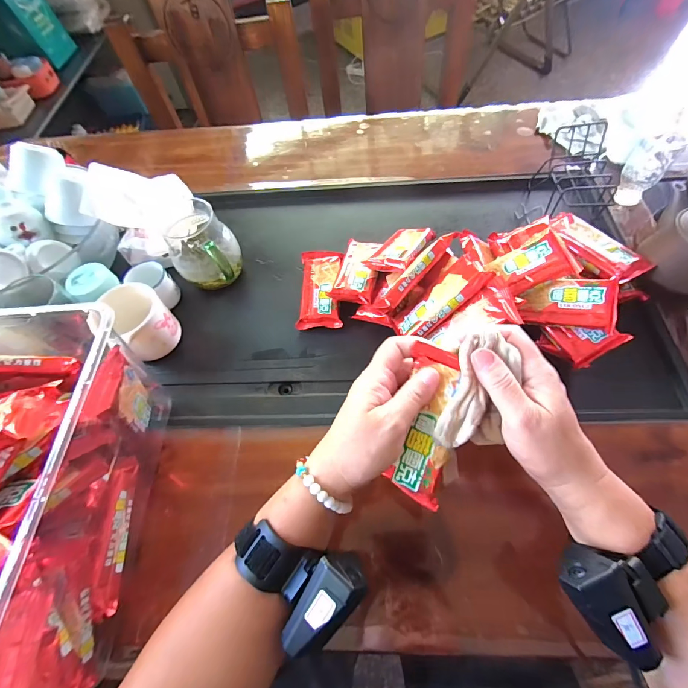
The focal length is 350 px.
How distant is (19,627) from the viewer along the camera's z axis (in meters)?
0.231

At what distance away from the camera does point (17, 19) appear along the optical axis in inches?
47.57

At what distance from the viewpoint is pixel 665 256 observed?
15.26 inches

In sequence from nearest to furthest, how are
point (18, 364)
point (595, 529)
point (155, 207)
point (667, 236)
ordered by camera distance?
point (595, 529) → point (18, 364) → point (667, 236) → point (155, 207)

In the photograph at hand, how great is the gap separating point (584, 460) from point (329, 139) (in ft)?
2.059

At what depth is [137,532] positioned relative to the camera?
1.117 ft

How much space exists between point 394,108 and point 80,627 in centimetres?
127.3

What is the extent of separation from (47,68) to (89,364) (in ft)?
5.227

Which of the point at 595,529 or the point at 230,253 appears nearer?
the point at 595,529

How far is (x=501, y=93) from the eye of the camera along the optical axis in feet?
6.798

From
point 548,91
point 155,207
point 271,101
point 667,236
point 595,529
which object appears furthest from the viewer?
point 548,91

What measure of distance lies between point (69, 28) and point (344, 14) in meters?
1.247

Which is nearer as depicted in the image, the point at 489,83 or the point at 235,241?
the point at 235,241

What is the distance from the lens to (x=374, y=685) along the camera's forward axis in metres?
0.788

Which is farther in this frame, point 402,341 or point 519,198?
point 519,198

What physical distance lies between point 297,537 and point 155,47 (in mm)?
1075

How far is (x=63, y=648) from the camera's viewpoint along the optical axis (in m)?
0.259

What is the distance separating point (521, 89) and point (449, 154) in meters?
2.073

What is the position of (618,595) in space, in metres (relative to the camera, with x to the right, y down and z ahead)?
(0.168, 0.154, 0.205)

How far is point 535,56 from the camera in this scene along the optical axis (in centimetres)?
200.6

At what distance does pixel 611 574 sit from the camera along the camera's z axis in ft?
0.667

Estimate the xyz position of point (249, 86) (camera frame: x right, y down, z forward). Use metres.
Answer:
(-0.240, -0.660, 0.902)

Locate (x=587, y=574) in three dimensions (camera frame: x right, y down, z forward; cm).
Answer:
(15.2, 14.4, 21.0)
